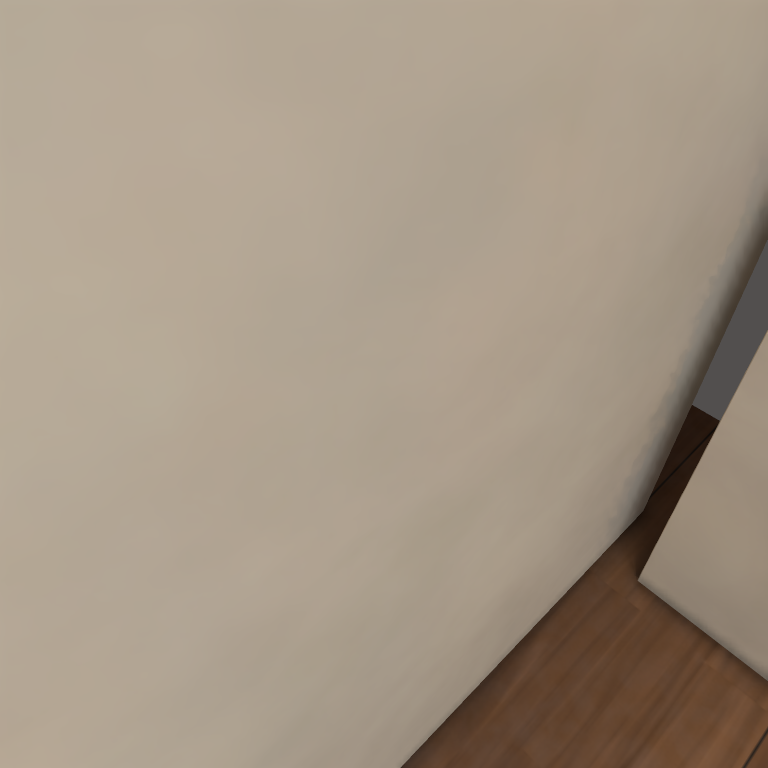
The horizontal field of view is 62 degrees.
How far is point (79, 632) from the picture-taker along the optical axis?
1.109ft

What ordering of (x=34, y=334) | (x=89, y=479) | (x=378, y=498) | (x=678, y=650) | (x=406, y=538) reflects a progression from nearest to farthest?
1. (x=34, y=334)
2. (x=89, y=479)
3. (x=378, y=498)
4. (x=406, y=538)
5. (x=678, y=650)

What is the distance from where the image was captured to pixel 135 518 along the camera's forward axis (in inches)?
12.66

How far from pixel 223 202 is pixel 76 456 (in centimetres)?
12.5

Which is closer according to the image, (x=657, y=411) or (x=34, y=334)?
(x=34, y=334)

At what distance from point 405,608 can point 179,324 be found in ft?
1.582

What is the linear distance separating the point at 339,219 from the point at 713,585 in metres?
1.089

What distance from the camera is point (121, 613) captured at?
354 mm

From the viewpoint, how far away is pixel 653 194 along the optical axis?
546mm

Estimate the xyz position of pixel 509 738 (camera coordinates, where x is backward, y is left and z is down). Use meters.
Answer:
(-1.092, -0.213, 0.602)

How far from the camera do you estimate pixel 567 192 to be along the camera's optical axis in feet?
1.459

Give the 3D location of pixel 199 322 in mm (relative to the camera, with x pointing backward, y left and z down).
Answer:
(-284, 81, -27)

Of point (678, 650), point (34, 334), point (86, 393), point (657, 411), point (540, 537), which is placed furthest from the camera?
point (678, 650)

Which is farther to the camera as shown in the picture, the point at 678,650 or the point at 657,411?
the point at 678,650

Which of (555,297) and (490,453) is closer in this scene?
(555,297)

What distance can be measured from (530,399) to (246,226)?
0.389 metres

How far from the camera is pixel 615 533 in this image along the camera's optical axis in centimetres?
129.6

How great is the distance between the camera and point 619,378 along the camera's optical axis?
2.486 feet

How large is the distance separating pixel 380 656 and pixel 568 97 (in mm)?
571

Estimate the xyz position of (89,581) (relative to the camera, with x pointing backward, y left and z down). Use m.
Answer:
(-0.323, 0.148, 0.099)

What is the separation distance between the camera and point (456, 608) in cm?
79.8

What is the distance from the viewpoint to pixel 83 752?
15.74 inches

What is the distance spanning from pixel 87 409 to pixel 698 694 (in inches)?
47.91
